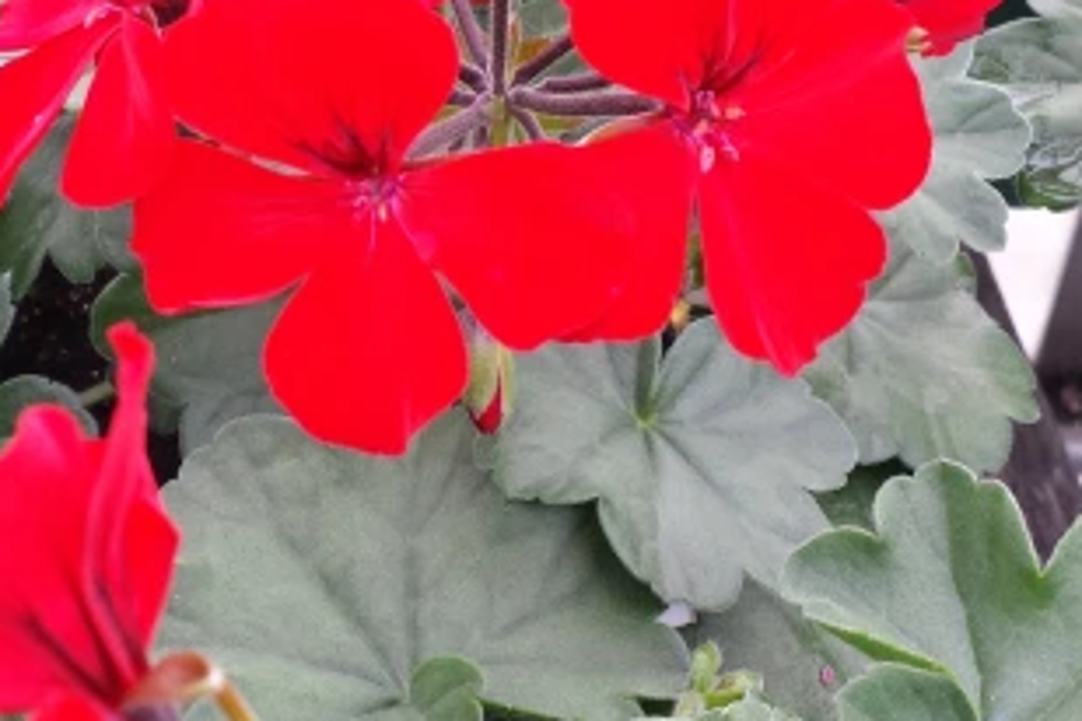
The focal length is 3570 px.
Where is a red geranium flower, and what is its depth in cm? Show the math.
Pixel: (355, 204)
Edges: (197, 12), (463, 390)
Span in pixels = sqrt((463 - 197)^2 + (390 - 12)^2) = 462 px
True span: about 5.6 cm
Depth = focal length * true span / span in pixels = 3570 * 5.6 / 462 = 43.3 cm
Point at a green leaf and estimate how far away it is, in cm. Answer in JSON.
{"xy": [1055, 705], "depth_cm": 47.3}
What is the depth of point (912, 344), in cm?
57.8
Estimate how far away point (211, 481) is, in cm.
53.1
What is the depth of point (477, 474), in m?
0.539
